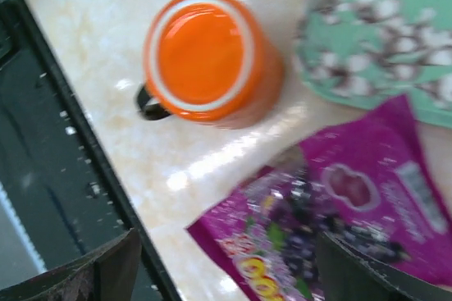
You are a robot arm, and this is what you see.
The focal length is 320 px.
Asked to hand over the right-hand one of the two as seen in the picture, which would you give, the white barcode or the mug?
The white barcode
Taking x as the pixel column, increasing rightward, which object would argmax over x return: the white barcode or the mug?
The white barcode
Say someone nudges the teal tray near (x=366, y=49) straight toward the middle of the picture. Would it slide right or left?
Left
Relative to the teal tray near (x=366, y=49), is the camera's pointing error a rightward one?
No
